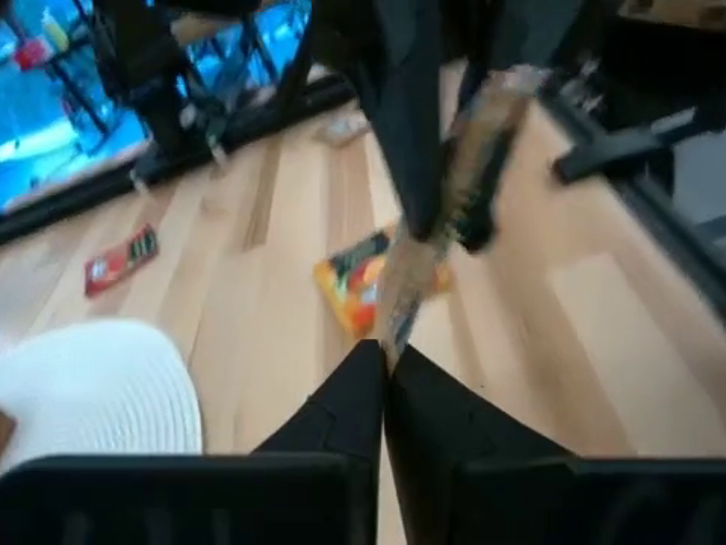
Input: Say which is nearer to the lens: the beige tea sachet at (459, 167) or the spot at pixel (322, 317). Tell me briefly.
Output: That would be the beige tea sachet at (459, 167).
Input: Ranking the spot at pixel (162, 464) and the spot at pixel (573, 206) by distance from the camera, which comes out farther? Tell me briefly.
Output: The spot at pixel (573, 206) lies farther out.
Input: What's the camera's distance to the spot at pixel (179, 451)? Use inches. Tell me briefly.
Output: The spot at pixel (179, 451) sits about 10 inches away.
